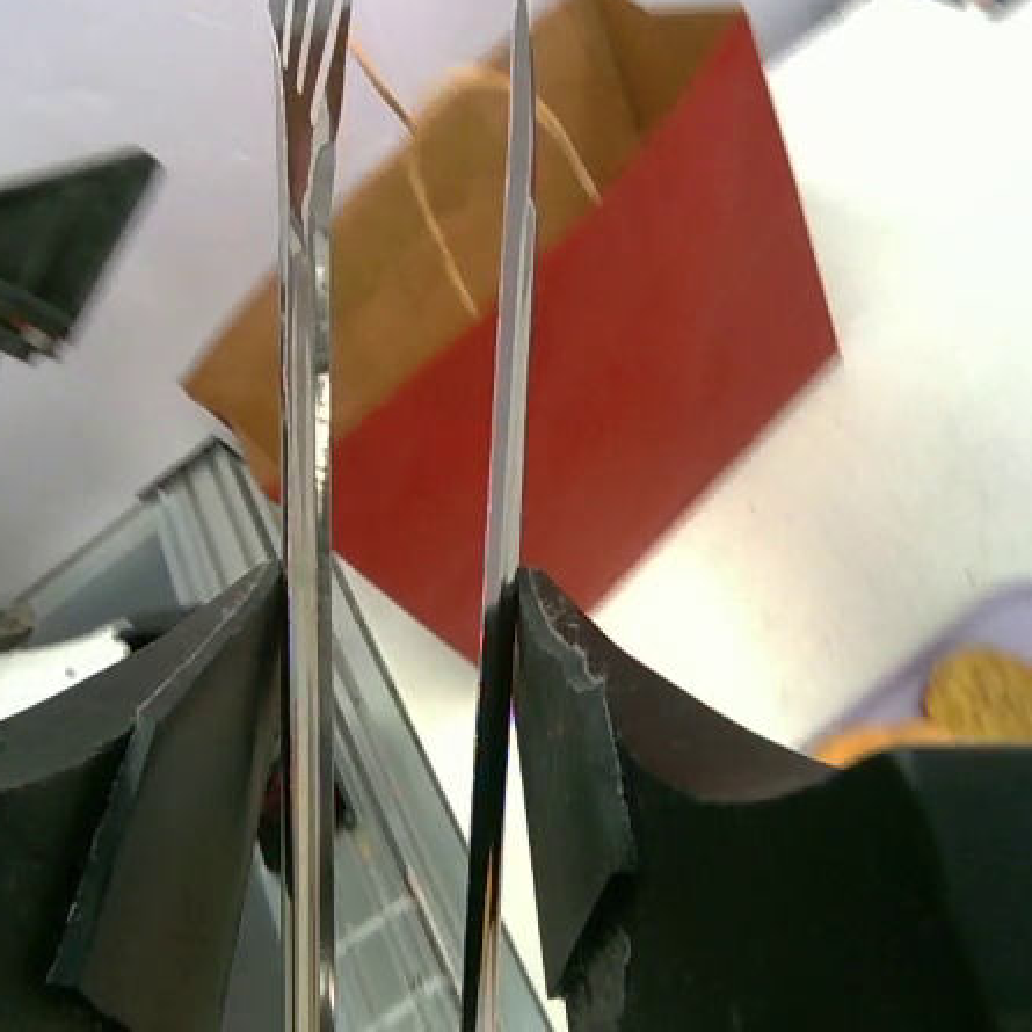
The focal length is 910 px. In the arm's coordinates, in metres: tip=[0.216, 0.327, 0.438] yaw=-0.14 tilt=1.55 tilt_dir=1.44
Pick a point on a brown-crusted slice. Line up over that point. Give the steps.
Brown-crusted slice: pixel (984, 694)
Where the gripper would land: (799, 988)
Error right in the picture ~ 0.120 m
Error up in the picture ~ 0.116 m
Picture right, in the arm's axes = (cos(yaw), sin(yaw)) = (cos(-0.14), sin(-0.14)) = (0.990, -0.140)
Picture up, in the arm's axes = (-sin(yaw), cos(yaw)) = (0.140, 0.990)
Move = error right * picture right + error up * picture up = 0.120 * (0.990, -0.140) + 0.116 * (0.140, 0.990) = (0.135, 0.098) m
New position = tip + move = (0.216, 0.327) + (0.135, 0.098) = (0.351, 0.425) m
Length of the move = sqrt(0.135**2 + 0.098**2) = 0.167 m
Lined up before the move (within 0.02 m)? 0.167 >= 0.02, so no
